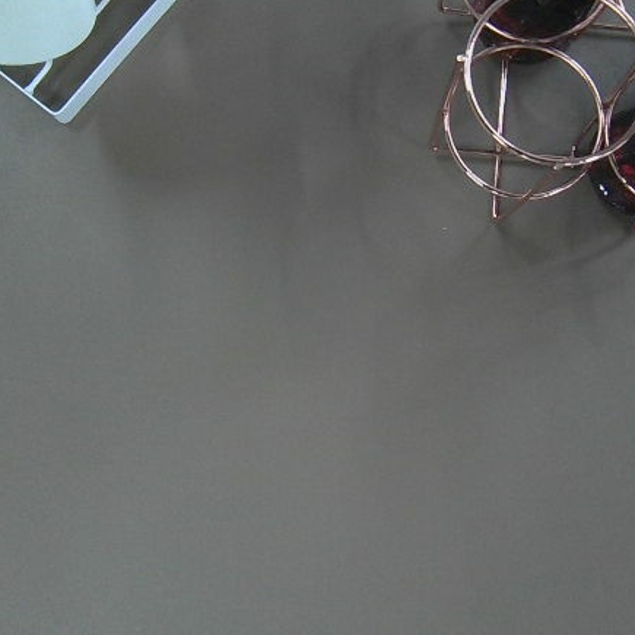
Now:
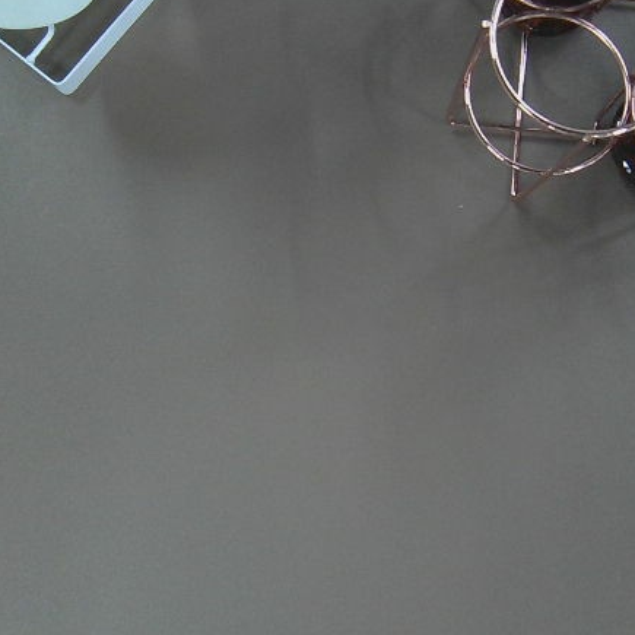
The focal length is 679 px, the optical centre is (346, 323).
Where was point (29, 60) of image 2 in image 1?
[28, 91]
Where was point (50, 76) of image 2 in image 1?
[48, 106]
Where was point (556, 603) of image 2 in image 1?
[541, 614]
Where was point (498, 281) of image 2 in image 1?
[481, 300]
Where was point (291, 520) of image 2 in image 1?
[281, 534]
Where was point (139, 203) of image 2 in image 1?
[134, 227]
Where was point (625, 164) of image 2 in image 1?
[601, 187]
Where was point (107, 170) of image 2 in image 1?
[103, 195]
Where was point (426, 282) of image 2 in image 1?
[412, 302]
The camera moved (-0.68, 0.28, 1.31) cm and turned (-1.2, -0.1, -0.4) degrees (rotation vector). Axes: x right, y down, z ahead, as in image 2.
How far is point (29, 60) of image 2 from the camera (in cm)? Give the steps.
In image 1: (28, 91)
Lens distortion: small
Without the rotation = (28, 91) rotated by (1.2, 0.1, 0.4) degrees = (29, 73)
Shift in y = 73 - 60 = 13 px
Pixels from centre = 73 - 323 = -250 px
Depth = (focal length * move down - pixels from centre * move ahead) / shift = (679 * 0.28 - (-250) * 1.31) / 13 = (190.12 - (-327.5)) / 13 = 517.62 / 13 = 39.8 cm
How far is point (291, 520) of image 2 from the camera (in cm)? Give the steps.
In image 1: (281, 534)
Lens distortion: small
Without the rotation = (281, 534) rotated by (1.2, 0.1, 0.4) degrees = (281, 518)
Shift in x = 281 - 291 = -10 px
Pixels from centre = 281 - 346 = -65 px
Depth = (focal length * move right - pixels from centre * move ahead) / shift = (679 * (-0.68) - (-65) * 1.31) / (-10) = (-461.72 - (-85.15)) / (-10) = -376.57 / (-10) = 37.7 cm
